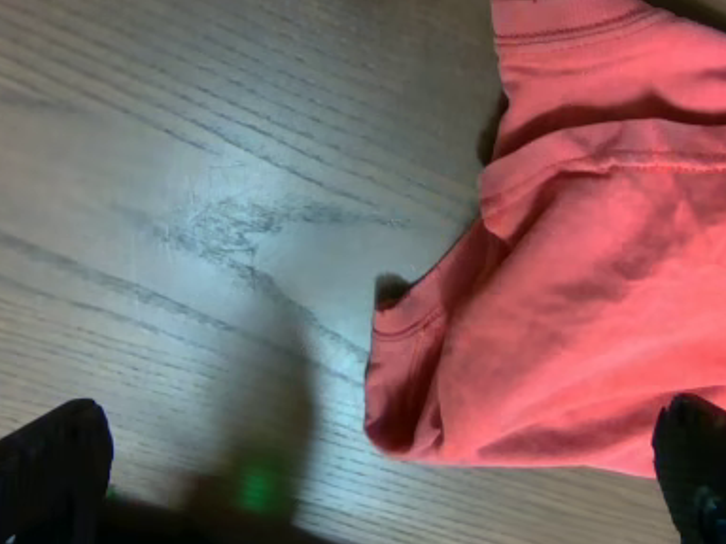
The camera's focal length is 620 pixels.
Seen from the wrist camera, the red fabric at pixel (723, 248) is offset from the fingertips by 13.6 cm right.
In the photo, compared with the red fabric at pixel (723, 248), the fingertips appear lower.
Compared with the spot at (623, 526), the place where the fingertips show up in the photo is higher.
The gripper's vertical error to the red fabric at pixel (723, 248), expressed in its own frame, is 4.8 cm down.
